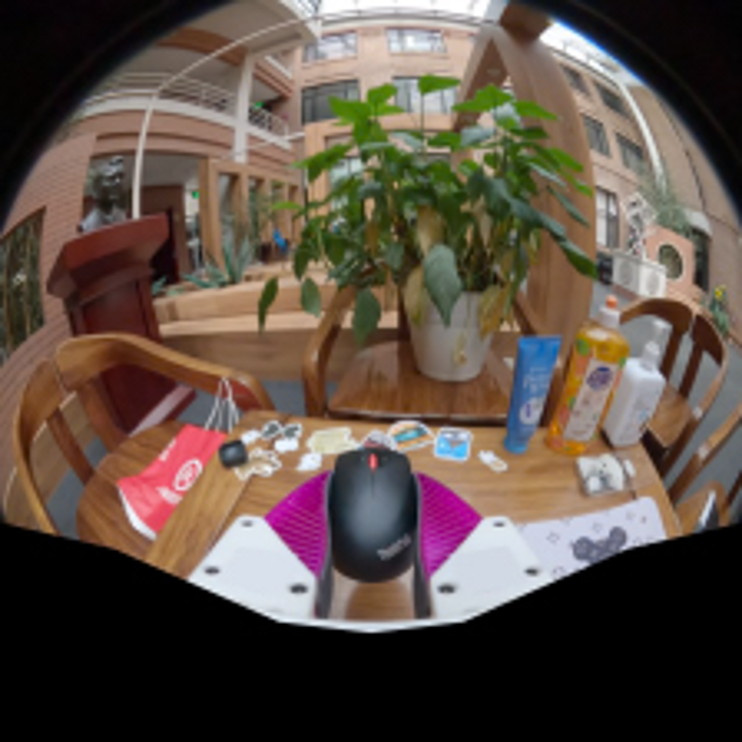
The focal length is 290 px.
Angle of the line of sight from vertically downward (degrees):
62
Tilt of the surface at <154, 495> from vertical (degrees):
64
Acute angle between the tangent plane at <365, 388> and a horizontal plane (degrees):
1
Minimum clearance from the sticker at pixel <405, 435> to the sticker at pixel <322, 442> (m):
0.050
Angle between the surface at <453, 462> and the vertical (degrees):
90
